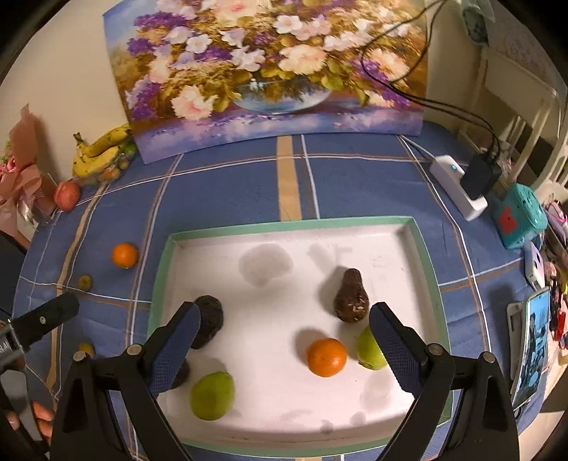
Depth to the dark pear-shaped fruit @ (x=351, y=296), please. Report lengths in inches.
Roughly 7.1 in.
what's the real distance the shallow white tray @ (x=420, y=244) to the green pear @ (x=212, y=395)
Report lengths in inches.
Roughly 10.0 in.
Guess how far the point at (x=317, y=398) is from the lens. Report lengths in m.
Roughly 0.163 m.
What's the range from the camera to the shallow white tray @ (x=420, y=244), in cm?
Roughly 20.7 cm.
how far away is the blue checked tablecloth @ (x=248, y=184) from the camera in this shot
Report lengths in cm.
Roughly 29.9 cm.
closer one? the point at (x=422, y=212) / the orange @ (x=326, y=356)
The orange @ (x=326, y=356).
